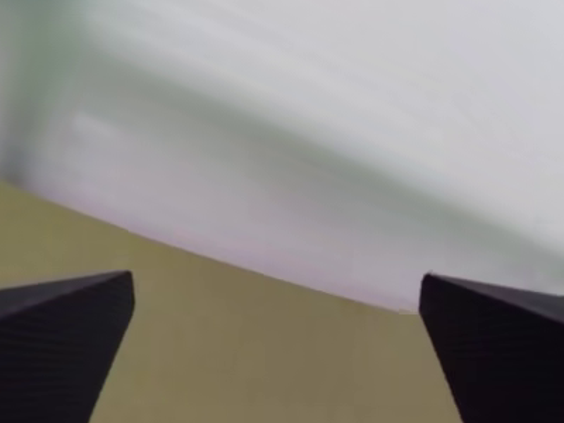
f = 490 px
- What's the depth to the spot at <24, 207> (centimetres)? Number only.
= 45.7
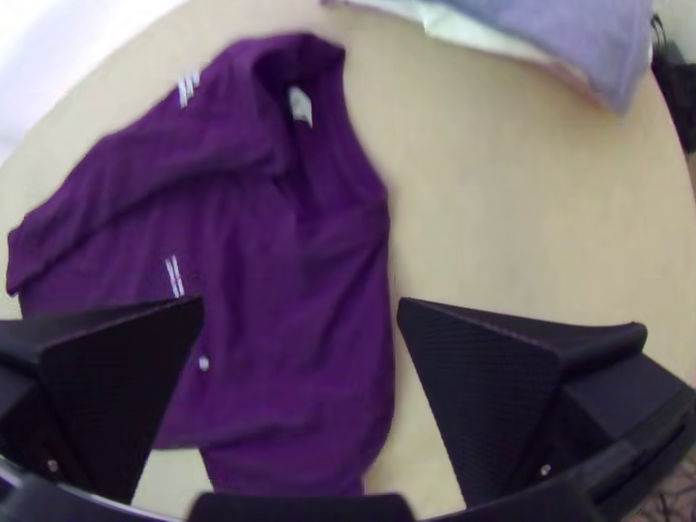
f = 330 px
- What's the depth to the spot at <470, 38> (centimetres)? Number only.
= 21.6
